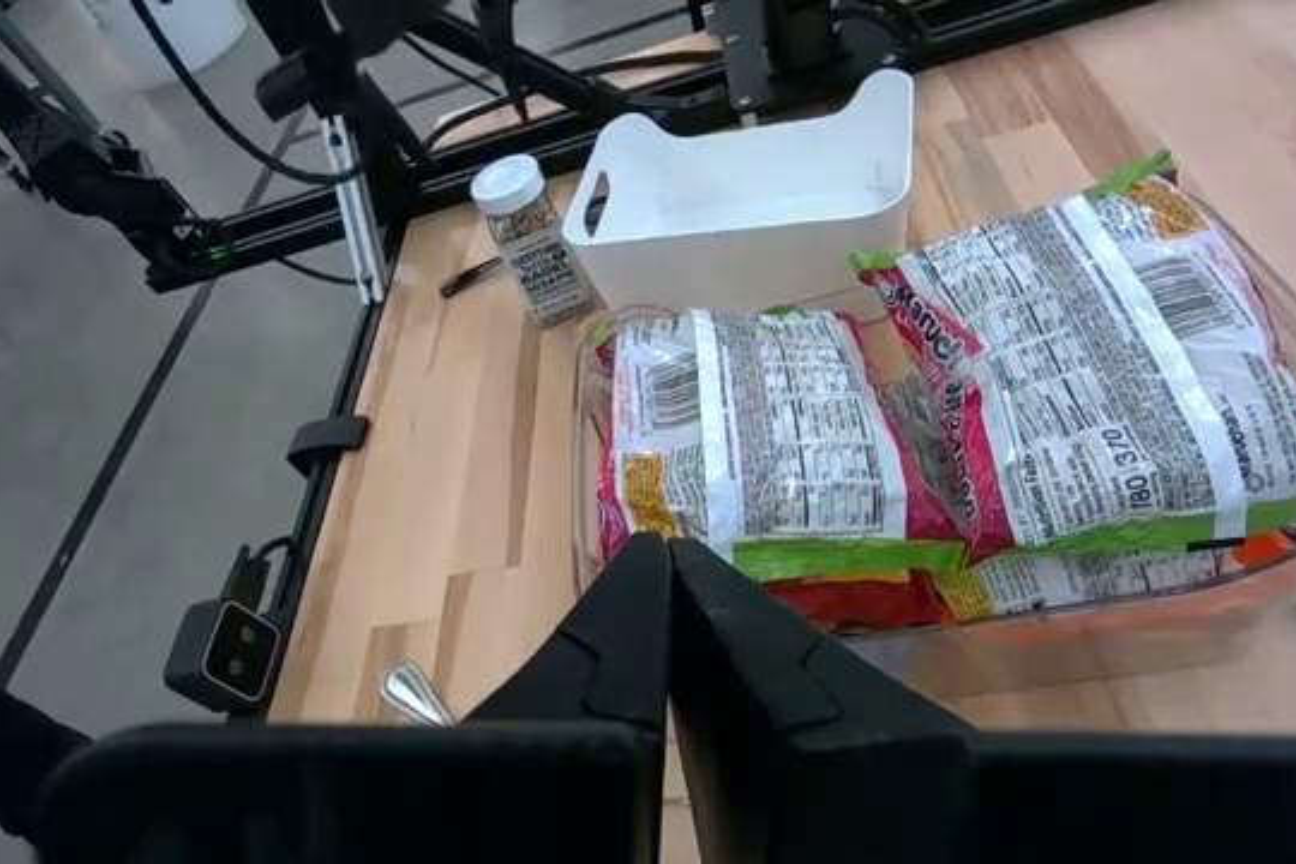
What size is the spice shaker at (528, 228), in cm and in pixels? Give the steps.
Physical size ≈ 10.8 cm
Edges: (496, 161), (569, 315)
Apparent size = √((569 - 496)² + (315 - 161)²) = 170 px
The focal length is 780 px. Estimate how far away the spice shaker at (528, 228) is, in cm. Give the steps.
Distance = focal length × physical size / apparent size = 780 × 10.8 / 170 = 49.6 cm
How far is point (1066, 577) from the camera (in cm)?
25.7
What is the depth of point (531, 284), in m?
0.507
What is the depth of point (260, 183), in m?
2.959
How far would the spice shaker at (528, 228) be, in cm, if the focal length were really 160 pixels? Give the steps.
Distance = focal length × physical size / apparent size = 160 × 10.8 / 170 = 10.2 cm
